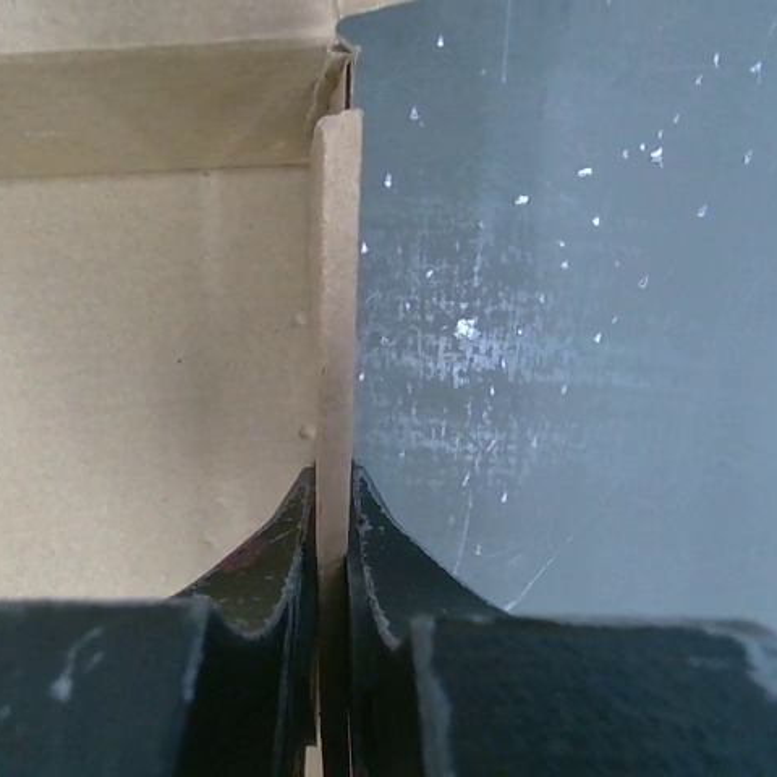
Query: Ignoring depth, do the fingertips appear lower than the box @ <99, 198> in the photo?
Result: Yep.
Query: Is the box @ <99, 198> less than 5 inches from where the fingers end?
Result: Yep.
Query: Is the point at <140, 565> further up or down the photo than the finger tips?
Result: Down.
